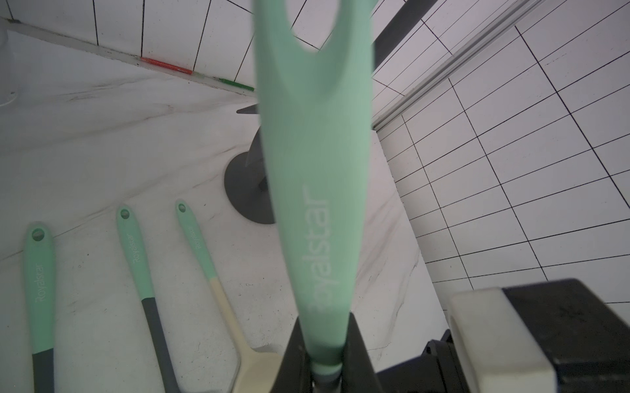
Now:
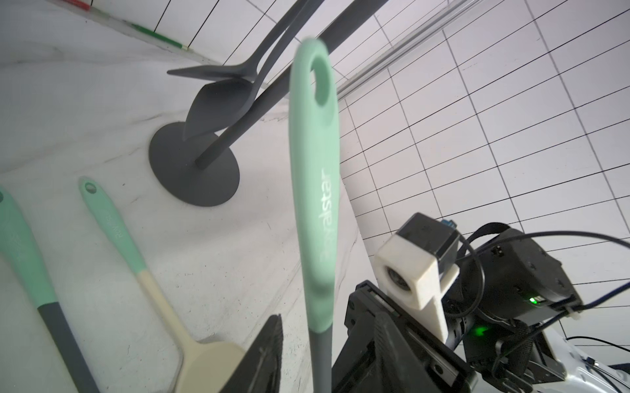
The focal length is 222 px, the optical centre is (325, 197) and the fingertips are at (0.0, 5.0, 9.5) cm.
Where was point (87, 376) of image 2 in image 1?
[168, 363]
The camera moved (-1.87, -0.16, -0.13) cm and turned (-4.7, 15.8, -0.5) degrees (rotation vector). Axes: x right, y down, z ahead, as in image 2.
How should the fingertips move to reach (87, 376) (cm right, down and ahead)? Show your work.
Match in image 1: (168, 363)
Lens distortion: small, but non-square pixels can throw off triangulation
Depth ≈ 20.4 cm
Right of the camera ≈ -22.1 cm
Down from the camera ≈ 15.4 cm
Offset = (right, down, depth) − fingertips = (-22.1, 15.4, 20.4) − (0.0, 5.0, 9.5) = (-22.1, 10.4, 10.9) cm
Between the fingers? no
